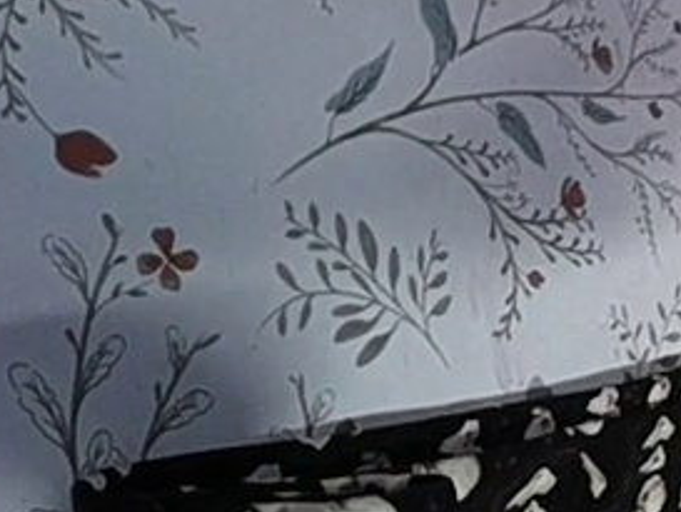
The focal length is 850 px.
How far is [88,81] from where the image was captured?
15.8cm

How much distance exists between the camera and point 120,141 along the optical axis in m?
0.161

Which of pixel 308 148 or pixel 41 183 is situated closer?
pixel 41 183

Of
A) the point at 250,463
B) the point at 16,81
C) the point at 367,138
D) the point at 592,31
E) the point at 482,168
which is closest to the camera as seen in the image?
the point at 16,81

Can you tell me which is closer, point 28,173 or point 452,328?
point 28,173

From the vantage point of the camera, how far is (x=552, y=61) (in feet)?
0.803

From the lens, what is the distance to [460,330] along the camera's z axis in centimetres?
20.9

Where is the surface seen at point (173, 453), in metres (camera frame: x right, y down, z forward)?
(-0.032, 0.038, 0.160)

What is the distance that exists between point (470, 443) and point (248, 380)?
61 mm

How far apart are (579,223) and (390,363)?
8.3cm

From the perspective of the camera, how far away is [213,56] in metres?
0.176

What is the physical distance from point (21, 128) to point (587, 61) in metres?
0.177

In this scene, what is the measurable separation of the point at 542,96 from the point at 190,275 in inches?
4.89

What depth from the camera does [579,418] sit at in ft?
0.739

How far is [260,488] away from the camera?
12.7cm

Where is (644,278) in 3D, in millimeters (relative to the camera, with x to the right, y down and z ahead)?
(97, 7, 260)

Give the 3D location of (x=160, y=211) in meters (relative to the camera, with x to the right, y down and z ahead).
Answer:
(-0.035, -0.009, 0.165)

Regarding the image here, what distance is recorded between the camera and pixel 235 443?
169mm

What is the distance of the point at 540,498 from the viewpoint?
0.686 ft

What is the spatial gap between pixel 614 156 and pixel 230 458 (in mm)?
158

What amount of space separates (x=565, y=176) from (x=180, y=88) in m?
0.121

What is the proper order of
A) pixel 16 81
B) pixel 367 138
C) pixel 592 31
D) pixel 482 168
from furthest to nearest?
pixel 592 31 → pixel 482 168 → pixel 367 138 → pixel 16 81
